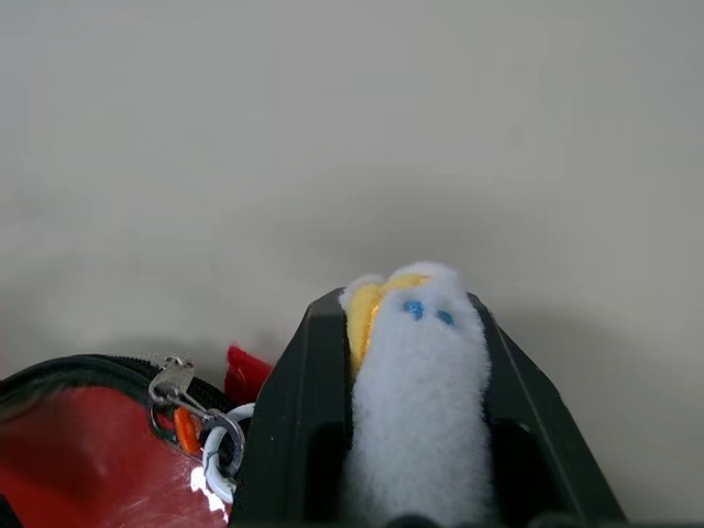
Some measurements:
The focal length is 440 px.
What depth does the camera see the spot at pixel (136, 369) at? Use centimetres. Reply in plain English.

From the viewpoint of this photo, the spot at pixel (136, 369) is 11.7 cm away.

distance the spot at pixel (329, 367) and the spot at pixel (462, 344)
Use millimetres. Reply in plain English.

In the real scene, the spot at pixel (329, 367) and the spot at pixel (462, 344) are separated by 21 mm, point to point.

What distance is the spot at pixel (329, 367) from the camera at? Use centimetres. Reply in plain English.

The distance between the lens and the spot at pixel (329, 367) is 6.8 cm.

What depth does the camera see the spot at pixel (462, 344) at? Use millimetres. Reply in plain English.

From where the picture was taken, the spot at pixel (462, 344) is about 66 mm away.

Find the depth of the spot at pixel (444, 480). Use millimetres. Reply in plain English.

The distance between the lens and the spot at pixel (444, 480) is 56 mm.

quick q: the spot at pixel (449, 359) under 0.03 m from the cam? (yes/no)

No.

